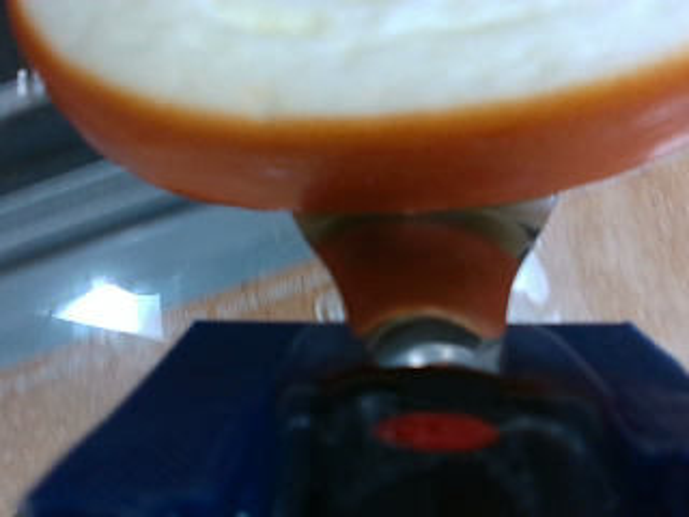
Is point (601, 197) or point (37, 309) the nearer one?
point (37, 309)

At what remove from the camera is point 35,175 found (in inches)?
6.34

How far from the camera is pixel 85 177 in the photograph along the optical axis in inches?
6.48

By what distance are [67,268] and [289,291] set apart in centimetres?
5.9

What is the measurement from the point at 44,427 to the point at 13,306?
0.083m

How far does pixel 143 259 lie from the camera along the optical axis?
17.9cm

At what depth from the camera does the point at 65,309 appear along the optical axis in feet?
0.587

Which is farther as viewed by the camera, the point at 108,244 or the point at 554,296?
the point at 554,296

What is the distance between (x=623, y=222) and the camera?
0.245 m

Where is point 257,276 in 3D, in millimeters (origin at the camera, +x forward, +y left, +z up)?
(182, 27, -5)

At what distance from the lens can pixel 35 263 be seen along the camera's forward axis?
6.95 inches

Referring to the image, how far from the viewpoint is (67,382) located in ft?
0.803

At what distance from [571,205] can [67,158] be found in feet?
0.572

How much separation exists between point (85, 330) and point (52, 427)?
0.083 m

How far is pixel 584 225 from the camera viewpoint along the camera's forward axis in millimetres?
246

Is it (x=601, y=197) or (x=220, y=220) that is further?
(x=601, y=197)

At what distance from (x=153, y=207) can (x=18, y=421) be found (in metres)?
0.123

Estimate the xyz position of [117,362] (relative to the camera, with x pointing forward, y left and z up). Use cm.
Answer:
(24.5, 8.8, -3.9)

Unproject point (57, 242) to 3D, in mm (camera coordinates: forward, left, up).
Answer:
(173, 78, 4)

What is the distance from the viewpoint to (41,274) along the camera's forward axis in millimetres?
178

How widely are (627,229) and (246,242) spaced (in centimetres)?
14.5
